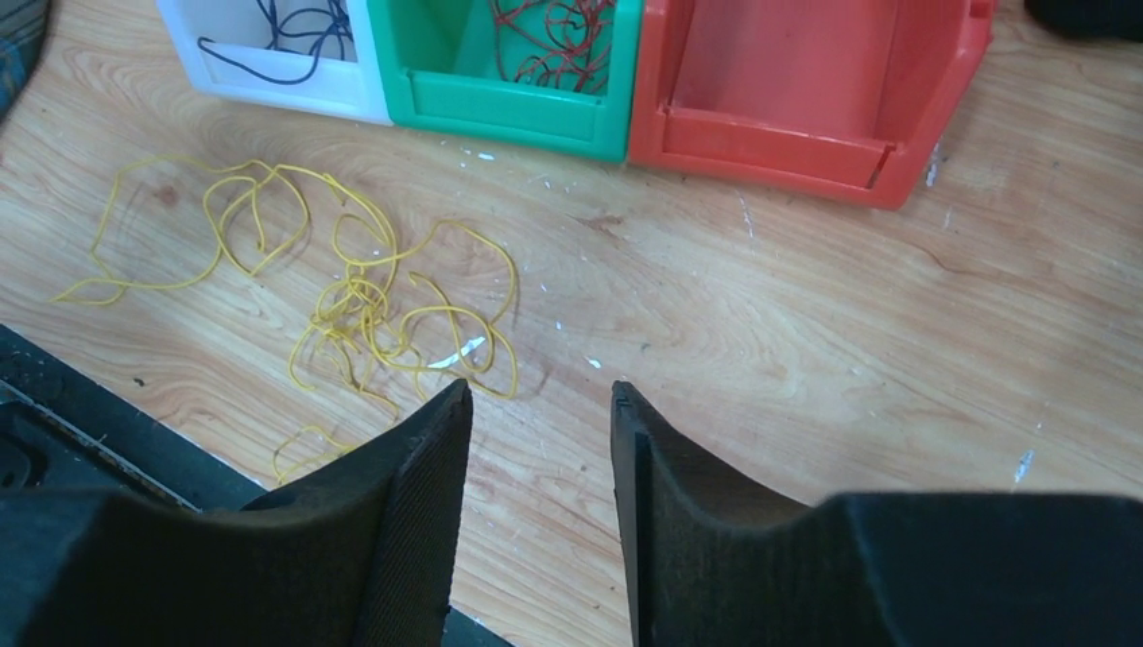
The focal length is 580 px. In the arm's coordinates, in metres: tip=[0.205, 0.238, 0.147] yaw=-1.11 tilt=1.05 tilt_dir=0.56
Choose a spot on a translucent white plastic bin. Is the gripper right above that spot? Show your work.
Translucent white plastic bin: at (338, 93)
Going straight down, the gripper lands at: (602, 408)
Gap right in the image ≈ -0.127 m
Gap up in the image ≈ 0.154 m
Image right, in the arm's axes = (cos(yaw), sin(yaw)) = (cos(-1.11), sin(-1.11)) = (0.445, -0.896)
Image up, in the arm's axes = (-sin(yaw), cos(yaw)) = (0.896, 0.445)
Move = gap right * image right + gap up * image up = -0.127 * (0.445, -0.896) + 0.154 * (0.896, 0.445) = (0.081, 0.182) m
Goal = tip + move = (0.205, 0.238) + (0.081, 0.182) = (0.286, 0.420) m
Distance to move = sqrt(0.081^2 + 0.182^2) = 0.199 m
Lined up (within 0.02 m)? 0.199 >= 0.02, so no
